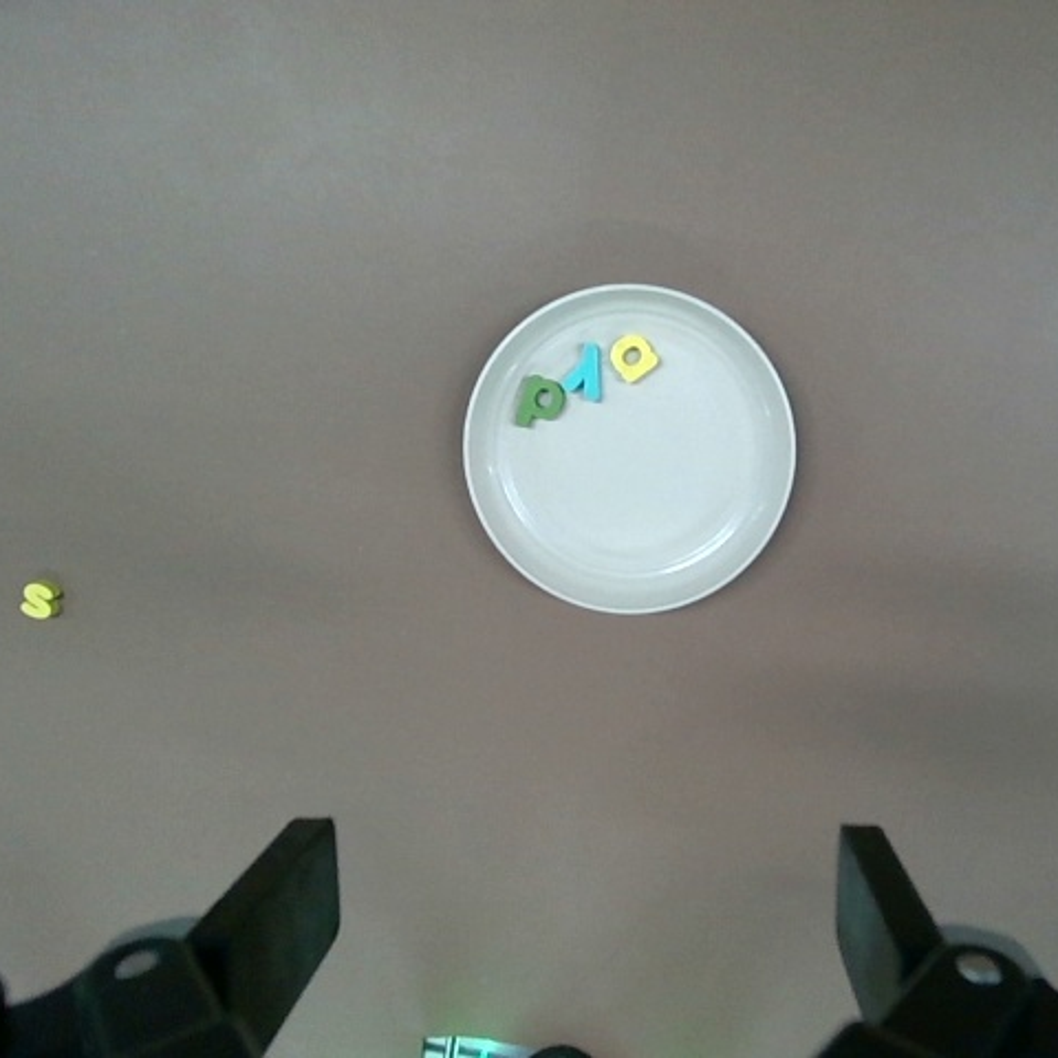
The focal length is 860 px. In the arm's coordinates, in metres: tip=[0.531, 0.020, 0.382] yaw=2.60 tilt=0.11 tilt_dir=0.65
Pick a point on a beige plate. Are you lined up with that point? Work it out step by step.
Beige plate: pixel (649, 519)
Where the gripper would land: (652, 495)
Offset right in the picture ≈ -0.002 m
Offset up in the picture ≈ -0.015 m
Picture right, in the arm's axes = (cos(yaw), sin(yaw)) = (cos(2.60), sin(2.60)) = (-0.857, 0.516)
Picture up, in the arm's axes = (-sin(yaw), cos(yaw)) = (-0.516, -0.857)
Move = offset right · picture right + offset up · picture up = -0.002 · (-0.857, 0.516) + (-0.015) · (-0.516, -0.857) = (0.009, 0.012) m
New position = tip + move = (0.531, 0.020) + (0.009, 0.012) = (0.540, 0.032) m
Distance to move = √(0.009² + 0.012²) = 0.015 m
Lined up (within 0.02 m)? 0.015 < 0.02, so yes
